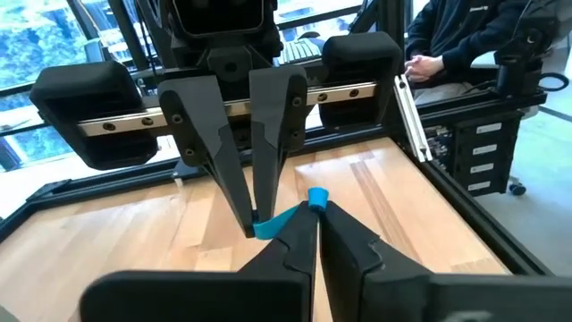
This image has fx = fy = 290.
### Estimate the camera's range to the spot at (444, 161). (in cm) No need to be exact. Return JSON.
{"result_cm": 58}

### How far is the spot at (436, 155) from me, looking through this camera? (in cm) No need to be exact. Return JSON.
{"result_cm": 57}

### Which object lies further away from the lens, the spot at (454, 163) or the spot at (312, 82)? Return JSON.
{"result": "spot at (454, 163)"}

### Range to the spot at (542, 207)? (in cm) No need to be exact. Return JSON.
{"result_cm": 132}

